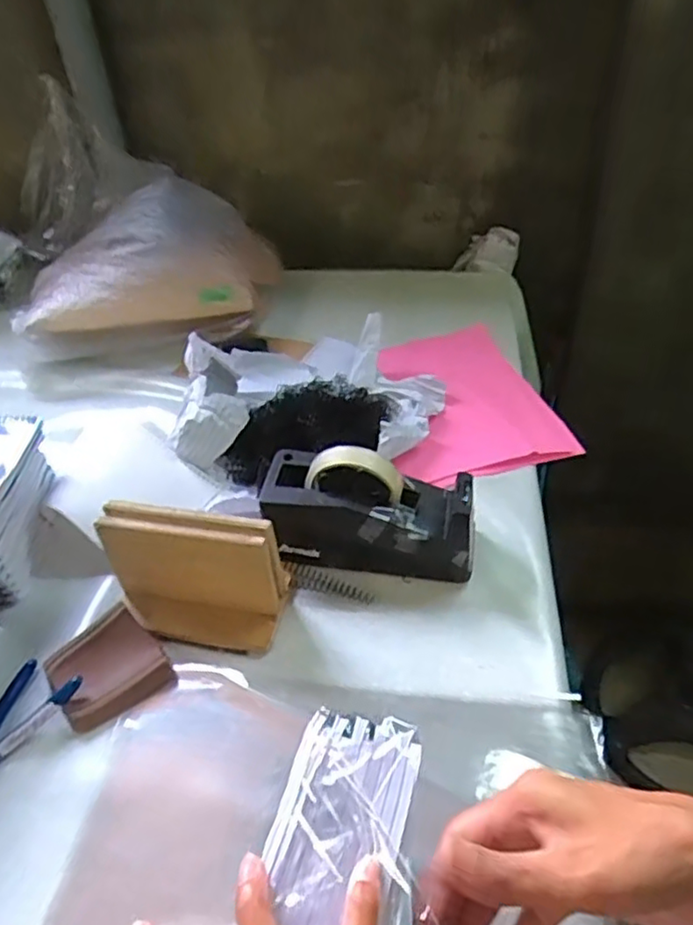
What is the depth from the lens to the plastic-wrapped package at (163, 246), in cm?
96.4
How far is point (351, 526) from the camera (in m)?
0.61
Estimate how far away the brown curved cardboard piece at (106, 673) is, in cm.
59.1
